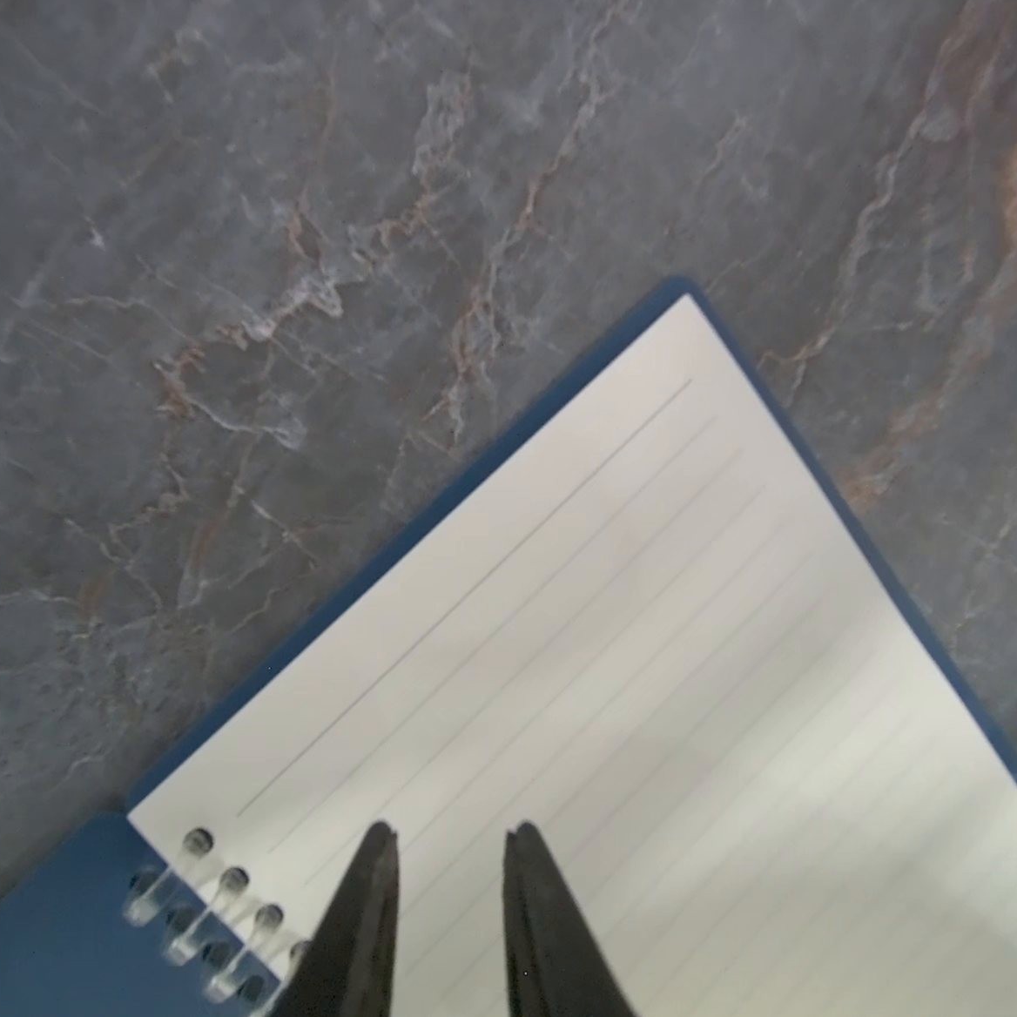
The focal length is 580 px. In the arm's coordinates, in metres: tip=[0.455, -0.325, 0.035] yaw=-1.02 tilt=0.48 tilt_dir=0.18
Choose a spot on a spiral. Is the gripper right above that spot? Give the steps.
Spiral: at (212, 897)
Going straight down, the gripper lands at: (432, 772)
Offset right in the image ≈ -0.043 m
Offset up in the image ≈ -0.020 m
Image right, in the arm's axes = (cos(yaw), sin(yaw)) = (cos(-1.02), sin(-1.02)) = (0.523, -0.852)
Image up, in the arm's axes = (-sin(yaw), cos(yaw)) = (0.852, 0.523)
Move = offset right * image right + offset up * image up = -0.043 * (0.523, -0.852) + (-0.020) * (0.852, 0.523) = (-0.040, 0.026) m
New position = tip + move = (0.455, -0.325) + (-0.040, 0.026) = (0.415, -0.299) m
Distance to move = sqrt((-0.040)^2 + 0.026^2) = 0.048 m
Lined up (within 0.02 m)? 0.048 >= 0.02, so no
